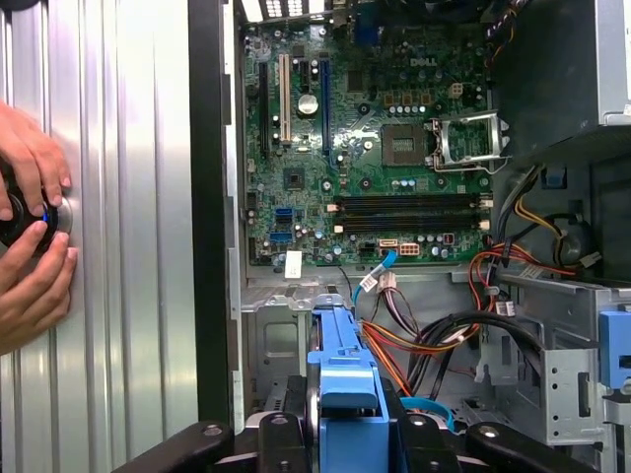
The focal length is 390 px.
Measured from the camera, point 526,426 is 13 in away.
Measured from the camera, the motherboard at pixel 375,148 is 15 in away.
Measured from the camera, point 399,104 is 15 in away.
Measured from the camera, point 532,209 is 16 in away.
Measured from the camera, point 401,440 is 4 in away.
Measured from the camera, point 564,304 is 11 in away.
